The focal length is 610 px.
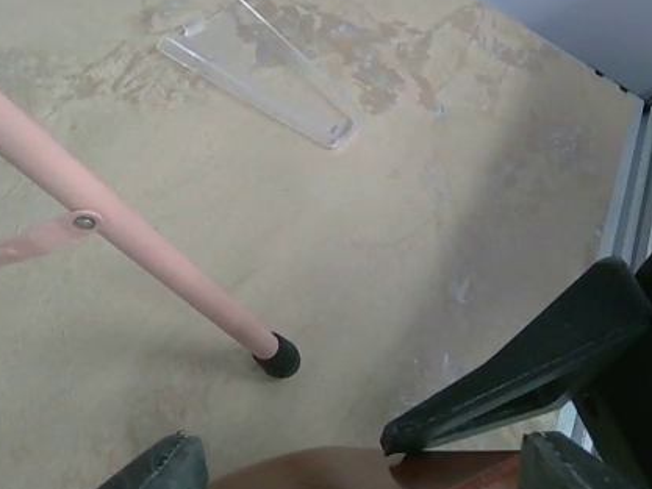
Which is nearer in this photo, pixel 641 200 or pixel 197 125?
pixel 197 125

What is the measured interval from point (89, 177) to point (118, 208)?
0.015m

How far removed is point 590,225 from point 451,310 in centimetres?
16.2

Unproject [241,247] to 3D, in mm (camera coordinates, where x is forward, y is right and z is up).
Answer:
(359, -49, -2)

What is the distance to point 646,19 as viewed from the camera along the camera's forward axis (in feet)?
1.973

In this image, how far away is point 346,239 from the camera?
0.384m

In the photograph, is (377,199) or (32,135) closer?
(32,135)

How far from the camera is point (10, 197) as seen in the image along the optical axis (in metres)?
0.332

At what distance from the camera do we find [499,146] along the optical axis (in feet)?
1.576

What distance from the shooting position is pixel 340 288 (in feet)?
1.195

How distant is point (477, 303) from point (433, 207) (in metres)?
0.076

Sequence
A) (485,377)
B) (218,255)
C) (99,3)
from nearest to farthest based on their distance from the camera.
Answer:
(485,377) → (218,255) → (99,3)

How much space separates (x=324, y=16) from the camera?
0.499m

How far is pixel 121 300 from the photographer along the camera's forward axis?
1.048 ft

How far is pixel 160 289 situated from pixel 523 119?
33.7 centimetres

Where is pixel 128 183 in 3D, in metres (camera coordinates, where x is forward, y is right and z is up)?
(0.359, -0.114, 0.035)

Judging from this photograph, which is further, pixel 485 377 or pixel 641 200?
pixel 641 200

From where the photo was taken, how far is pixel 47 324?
30.2 centimetres

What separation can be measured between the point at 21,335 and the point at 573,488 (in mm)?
285

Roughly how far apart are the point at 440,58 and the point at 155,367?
0.355 metres

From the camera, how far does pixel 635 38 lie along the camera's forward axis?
619mm

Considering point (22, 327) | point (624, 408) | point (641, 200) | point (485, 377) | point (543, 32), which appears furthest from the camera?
point (543, 32)

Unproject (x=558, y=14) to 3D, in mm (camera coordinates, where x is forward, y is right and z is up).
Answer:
(631, 245, 242)
